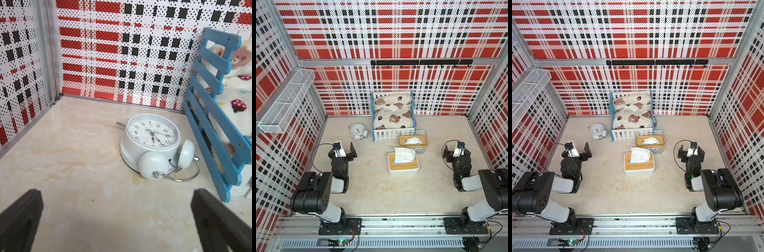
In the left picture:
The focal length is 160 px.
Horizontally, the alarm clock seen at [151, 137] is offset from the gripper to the right.
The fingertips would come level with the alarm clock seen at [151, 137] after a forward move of 0.181 m.
